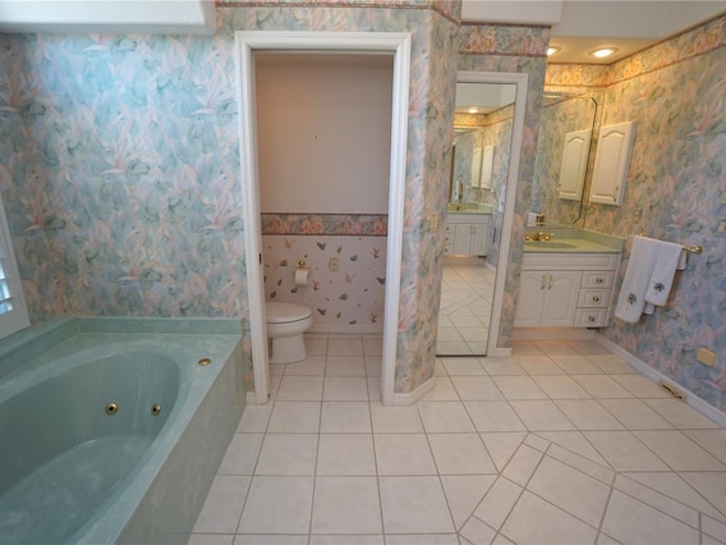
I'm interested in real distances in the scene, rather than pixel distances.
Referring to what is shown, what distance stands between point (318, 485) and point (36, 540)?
3.48ft

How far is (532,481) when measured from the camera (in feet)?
5.63

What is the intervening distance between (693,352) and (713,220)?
33.2 inches

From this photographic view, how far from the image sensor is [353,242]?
10.4 feet

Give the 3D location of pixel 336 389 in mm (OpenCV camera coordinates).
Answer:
(-181, 803, 2431)

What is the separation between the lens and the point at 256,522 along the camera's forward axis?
1480 mm

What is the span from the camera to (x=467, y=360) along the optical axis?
112 inches

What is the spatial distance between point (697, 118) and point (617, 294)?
1.35 m

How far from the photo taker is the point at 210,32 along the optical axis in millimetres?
1701

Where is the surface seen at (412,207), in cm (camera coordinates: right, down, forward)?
(27, -36, 196)

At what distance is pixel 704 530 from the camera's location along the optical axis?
150 centimetres

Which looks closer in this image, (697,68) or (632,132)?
(697,68)

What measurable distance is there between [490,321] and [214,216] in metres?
2.15

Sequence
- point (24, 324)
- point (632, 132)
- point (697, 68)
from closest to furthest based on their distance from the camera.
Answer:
point (24, 324)
point (697, 68)
point (632, 132)

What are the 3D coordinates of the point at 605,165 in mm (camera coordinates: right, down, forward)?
(2026, -894, 2997)

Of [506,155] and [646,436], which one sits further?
[506,155]

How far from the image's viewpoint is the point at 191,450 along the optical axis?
1.43m

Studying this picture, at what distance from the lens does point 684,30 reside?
2.32 meters

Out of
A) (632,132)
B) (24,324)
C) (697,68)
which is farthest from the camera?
(632,132)

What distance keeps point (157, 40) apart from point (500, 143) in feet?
7.14

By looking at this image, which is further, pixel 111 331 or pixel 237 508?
pixel 111 331

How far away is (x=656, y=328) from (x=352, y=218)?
2.44 m

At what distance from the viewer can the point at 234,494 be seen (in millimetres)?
1606
